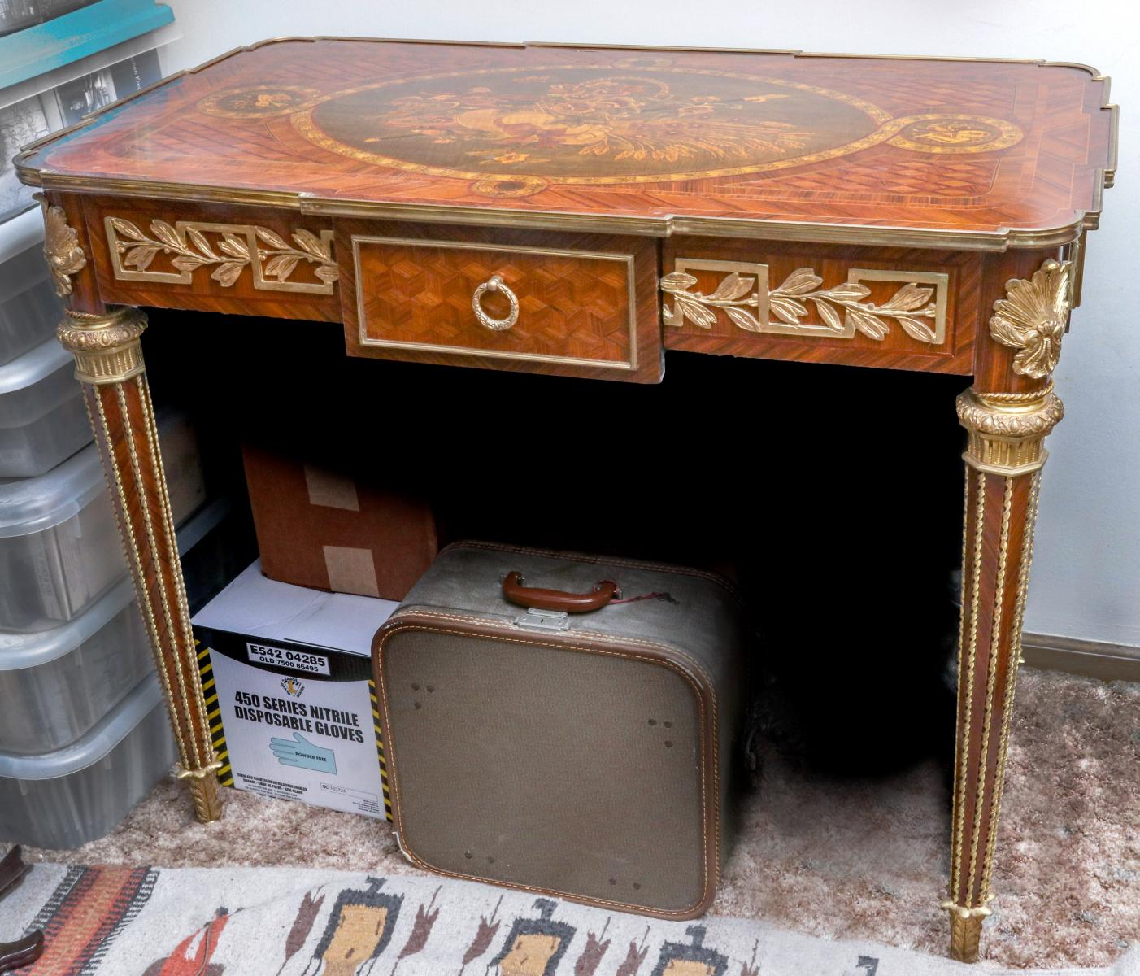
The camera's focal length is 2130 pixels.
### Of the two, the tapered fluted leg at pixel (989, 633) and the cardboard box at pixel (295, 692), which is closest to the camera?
tapered fluted leg

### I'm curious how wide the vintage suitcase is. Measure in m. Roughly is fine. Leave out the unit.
0.4

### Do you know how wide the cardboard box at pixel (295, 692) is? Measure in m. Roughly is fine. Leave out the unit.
0.2

